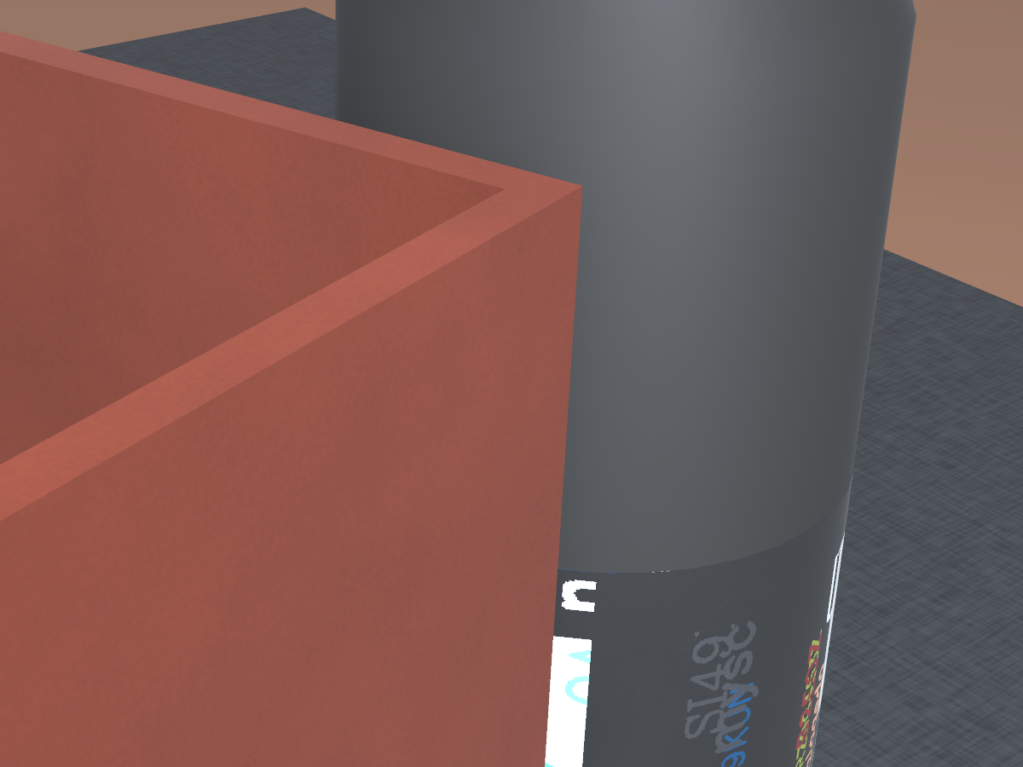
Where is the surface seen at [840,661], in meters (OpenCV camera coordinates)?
(0.091, 0.077, 0.561)

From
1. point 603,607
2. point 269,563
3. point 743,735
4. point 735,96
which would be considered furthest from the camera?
point 743,735

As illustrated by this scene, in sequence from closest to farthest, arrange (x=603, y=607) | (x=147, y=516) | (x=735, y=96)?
(x=147, y=516), (x=735, y=96), (x=603, y=607)

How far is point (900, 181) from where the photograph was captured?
342.2 centimetres

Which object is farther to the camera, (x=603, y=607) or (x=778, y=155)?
(x=603, y=607)

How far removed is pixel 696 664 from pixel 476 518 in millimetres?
63

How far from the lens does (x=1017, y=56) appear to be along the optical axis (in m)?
4.081

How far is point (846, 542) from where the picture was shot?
0.618 m

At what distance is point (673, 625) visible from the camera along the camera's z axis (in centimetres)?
31.1

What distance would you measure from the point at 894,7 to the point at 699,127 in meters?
0.040

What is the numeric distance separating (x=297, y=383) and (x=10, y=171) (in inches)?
4.44

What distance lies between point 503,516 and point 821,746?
0.900 ft

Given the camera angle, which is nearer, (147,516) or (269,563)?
(147,516)

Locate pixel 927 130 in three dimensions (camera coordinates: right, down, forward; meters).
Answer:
(0.751, -0.457, 3.656)

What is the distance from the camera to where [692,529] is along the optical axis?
0.303 meters

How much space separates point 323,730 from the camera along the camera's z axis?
0.249 meters

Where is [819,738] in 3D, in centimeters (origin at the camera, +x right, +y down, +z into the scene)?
(8.1, 9.3, 52.9)

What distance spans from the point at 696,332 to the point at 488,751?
0.067m

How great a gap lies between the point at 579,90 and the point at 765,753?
123 mm

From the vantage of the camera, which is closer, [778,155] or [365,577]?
[365,577]

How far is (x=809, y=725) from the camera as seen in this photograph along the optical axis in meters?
0.348

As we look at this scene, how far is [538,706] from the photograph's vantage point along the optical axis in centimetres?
30.3

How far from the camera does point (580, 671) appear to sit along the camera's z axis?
313 mm
